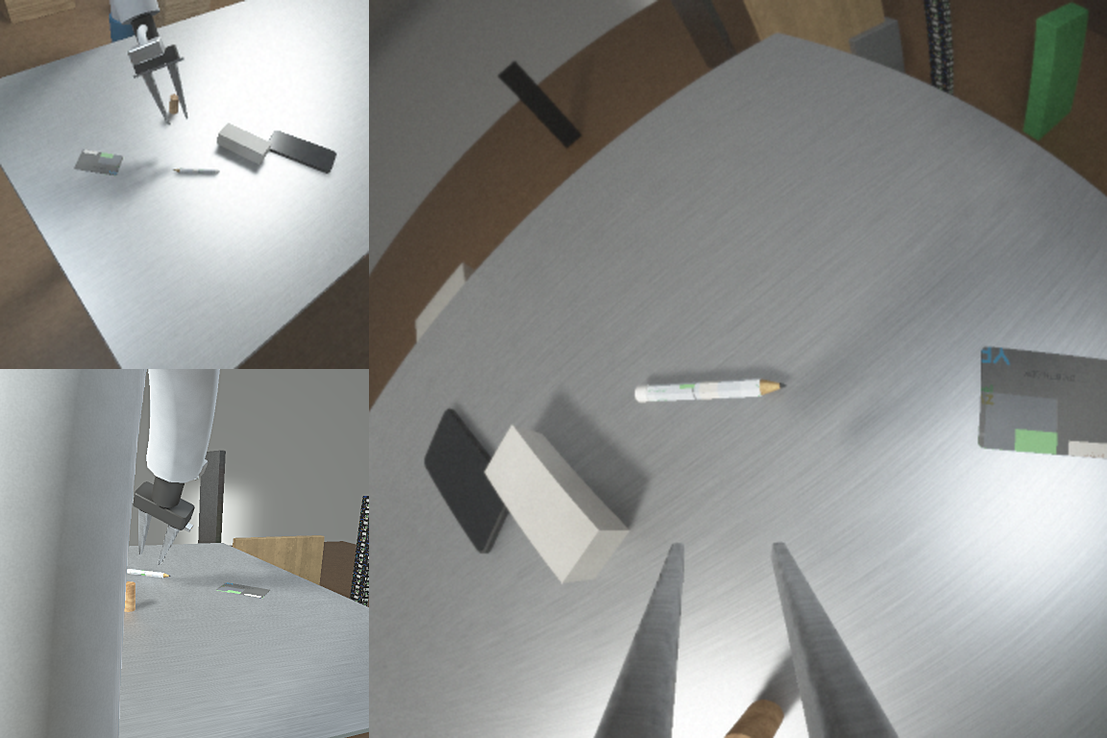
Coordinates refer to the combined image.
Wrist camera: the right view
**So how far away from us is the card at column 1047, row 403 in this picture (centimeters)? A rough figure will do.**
17 centimeters from the camera.

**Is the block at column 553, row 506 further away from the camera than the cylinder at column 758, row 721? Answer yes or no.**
yes

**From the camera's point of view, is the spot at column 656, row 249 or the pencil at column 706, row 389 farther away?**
the spot at column 656, row 249

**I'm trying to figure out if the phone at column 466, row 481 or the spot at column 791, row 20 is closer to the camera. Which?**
Looks like the phone at column 466, row 481.

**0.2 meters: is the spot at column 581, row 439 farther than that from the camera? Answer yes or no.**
yes

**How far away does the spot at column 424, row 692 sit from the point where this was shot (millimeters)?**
Roughly 223 millimeters from the viewpoint.

